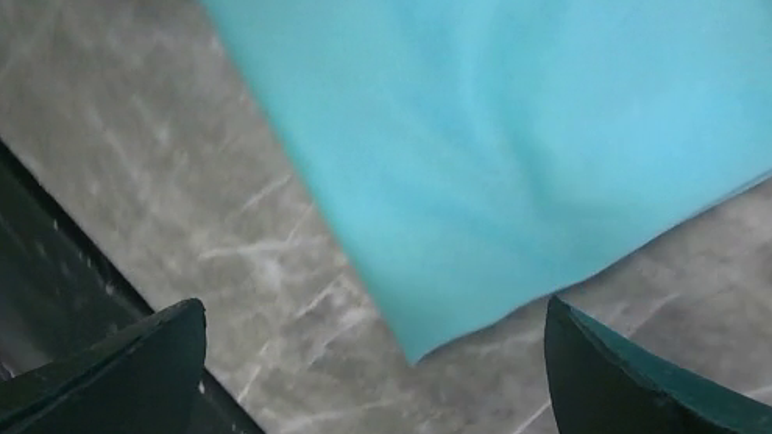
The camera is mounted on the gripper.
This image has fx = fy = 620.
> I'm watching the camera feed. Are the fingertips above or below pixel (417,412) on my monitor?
above
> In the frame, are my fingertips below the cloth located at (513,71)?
yep
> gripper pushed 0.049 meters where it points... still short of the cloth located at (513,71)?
yep
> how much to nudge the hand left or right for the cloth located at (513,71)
right: 4.2 centimeters
